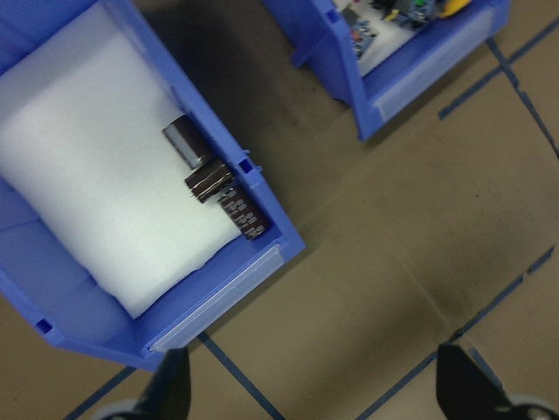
> Would you say the point at (x=3, y=390) is behind the point at (x=334, y=66), depth-wise, from the camera's view?
yes
> How distant is the point at (x=262, y=121) from the point at (x=16, y=19)? Measure in m.
0.234
> Please give distance of the point at (x=3, y=390) from the point at (x=387, y=159). Measure in m.
0.496
> Checking: how far is the point at (x=262, y=121) from my camera right now? Measure in m.
0.443
> Can you tell if the point at (x=16, y=19) is closer to the camera than the point at (x=387, y=159)?
yes
> What is the distance between the camera and the point at (x=27, y=82)? Measure in m.
0.373
> Along the viewing direction, how far away is the point at (x=375, y=163)? Measure in m.
0.469
